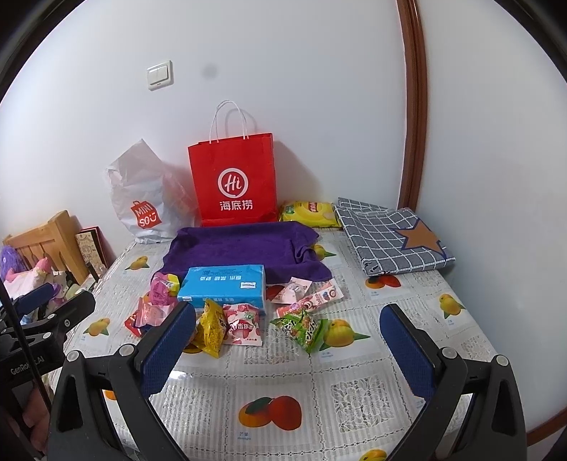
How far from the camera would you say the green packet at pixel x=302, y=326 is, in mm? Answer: It's roughly 309 mm from the lens.
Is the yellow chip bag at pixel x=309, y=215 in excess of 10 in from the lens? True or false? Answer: true
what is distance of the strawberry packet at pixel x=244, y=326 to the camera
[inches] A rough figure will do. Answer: Depth: 13 in.
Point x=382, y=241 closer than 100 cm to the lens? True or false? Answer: true
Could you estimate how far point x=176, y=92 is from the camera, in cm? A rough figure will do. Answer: 53 cm.
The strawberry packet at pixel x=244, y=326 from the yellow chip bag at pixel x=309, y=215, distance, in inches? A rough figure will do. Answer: approx 16 in
